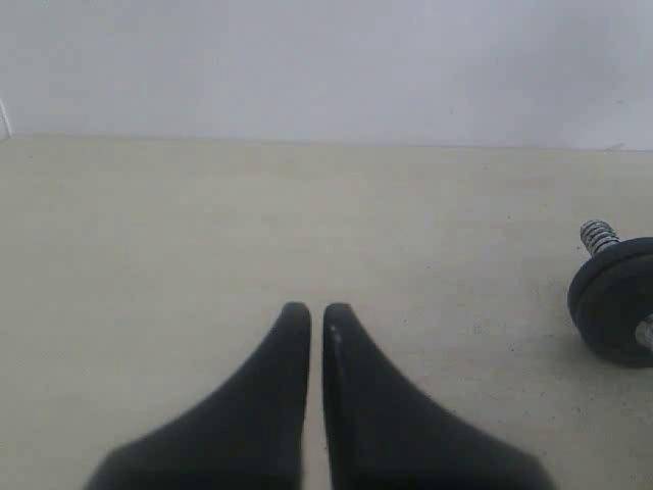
For the point at (447, 329) and the point at (642, 43), whose distance to the camera is larger?
A. the point at (642, 43)
B. the point at (447, 329)
A
In this picture, how far from the camera is the point at (20, 29)?
A. 0.33 meters
B. 0.56 meters
B
Need depth of the point at (398, 309) from the camera.
A. 0.62 meters
B. 1.63 meters
C. 1.00 meters
D. 0.38 meters
D
please estimate depth for the point at (67, 87)
A. 0.60 meters
B. 2.78 meters
C. 1.29 meters
A
The point at (379, 258) — depth?
A. 0.44 meters
B. 0.64 meters
A
need distance the point at (67, 87) to the point at (379, 258)
A. 1.83 meters
B. 0.43 meters
C. 0.89 meters
B
Distance of the point at (483, 363) from the lens?
A. 0.17 meters
B. 0.05 meters
C. 0.09 meters
D. 0.34 meters
D
Measure the point at (398, 309) to the point at (447, 329), straight line.
A. 0.08 meters
B. 0.04 meters
B
